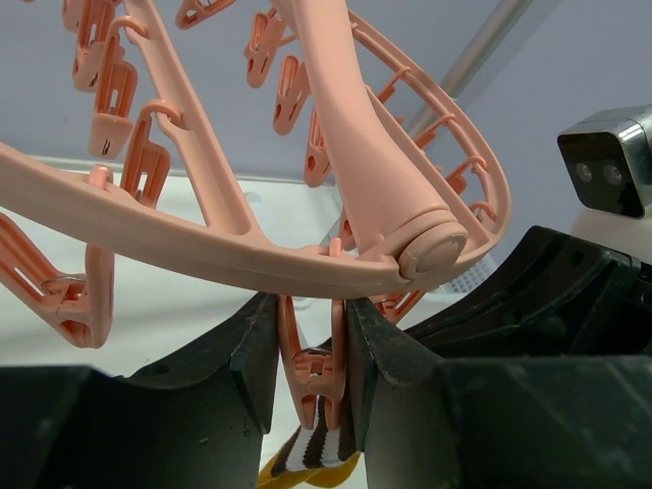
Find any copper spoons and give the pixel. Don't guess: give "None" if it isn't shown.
None

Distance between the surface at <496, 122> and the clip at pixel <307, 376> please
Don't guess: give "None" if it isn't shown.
767mm.

